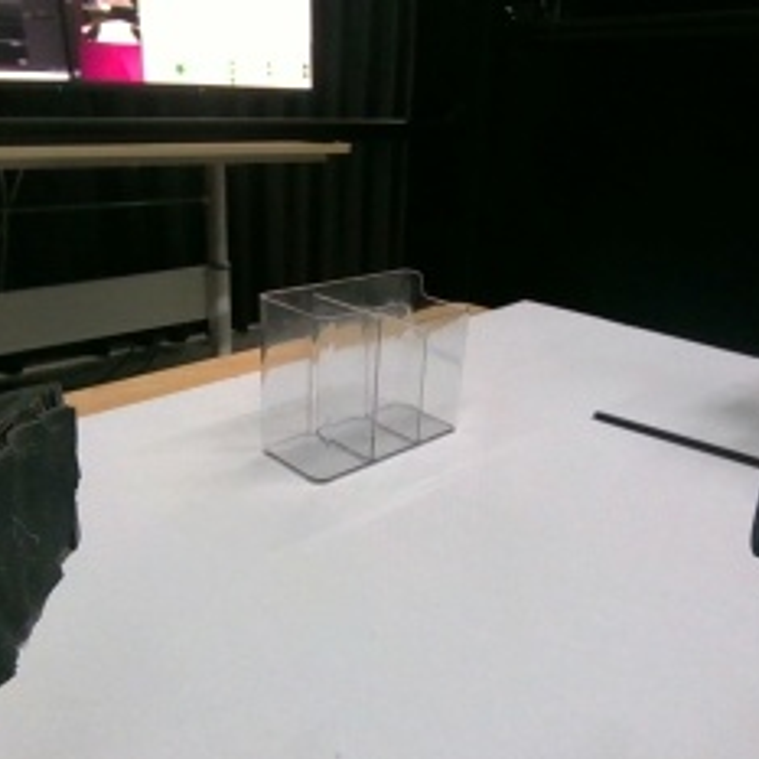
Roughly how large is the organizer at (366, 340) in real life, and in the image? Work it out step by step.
Actual size ≈ 12.6 cm
Opposite edges: (364, 278), (364, 467)
Size in the image = 467 - 278 = 189 px
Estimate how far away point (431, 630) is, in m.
0.302
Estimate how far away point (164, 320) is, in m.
1.952
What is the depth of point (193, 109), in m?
2.052
